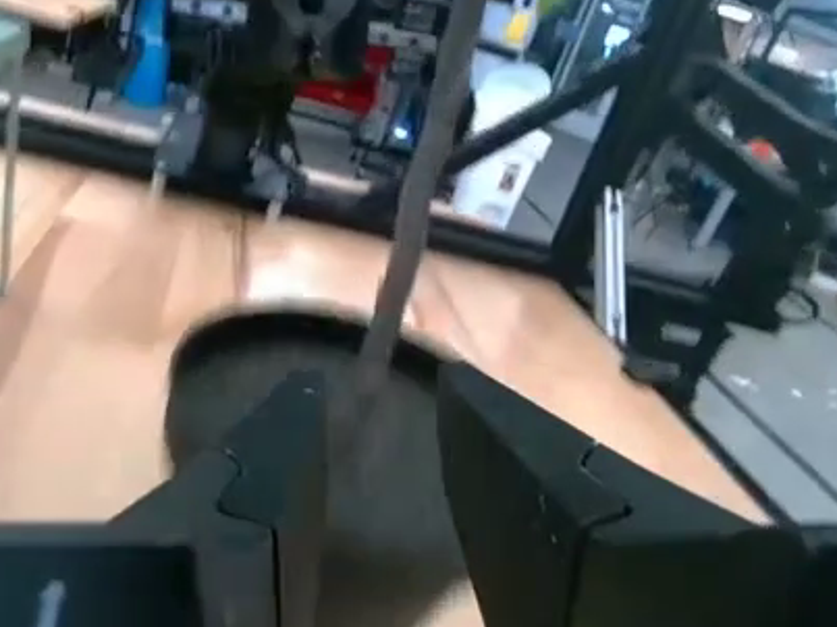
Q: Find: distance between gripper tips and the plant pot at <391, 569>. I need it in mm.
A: From the end effector fingertips to the plant pot at <391, 569> it is 78 mm.
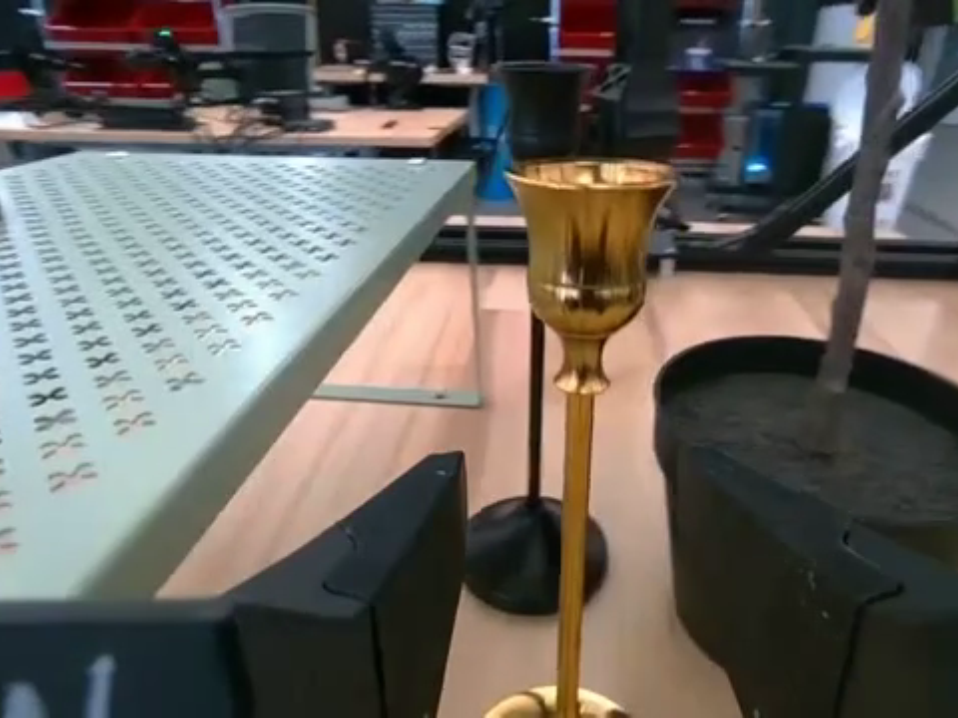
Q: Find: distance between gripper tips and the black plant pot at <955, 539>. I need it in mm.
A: From the end effector fingertips to the black plant pot at <955, 539> it is 133 mm.
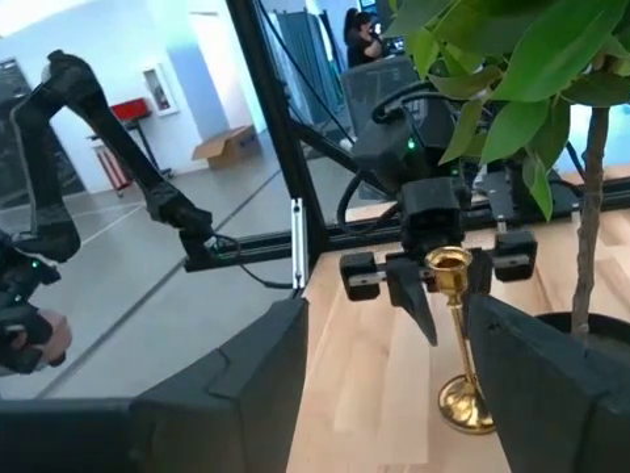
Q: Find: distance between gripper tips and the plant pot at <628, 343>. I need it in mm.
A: From the end effector fingertips to the plant pot at <628, 343> it is 270 mm.
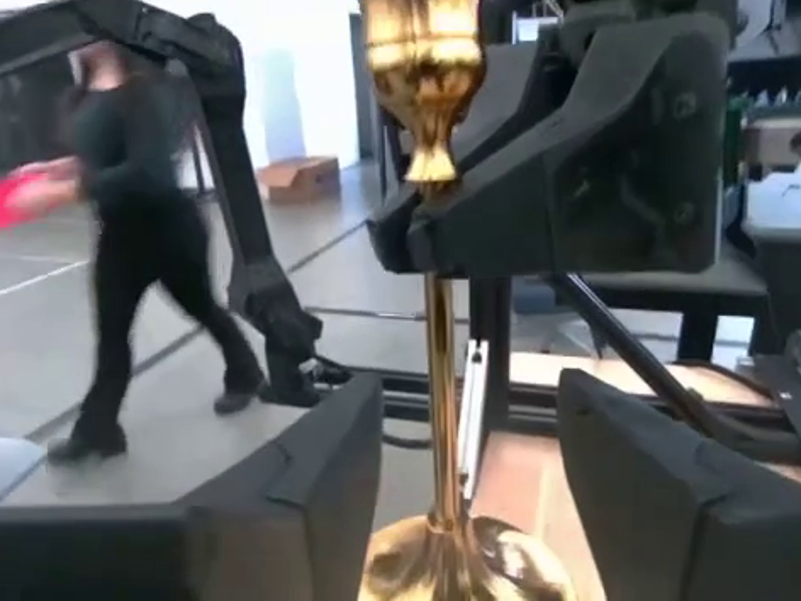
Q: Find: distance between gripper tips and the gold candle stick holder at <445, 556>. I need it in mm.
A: From the end effector fingertips to the gold candle stick holder at <445, 556> it is 35 mm.
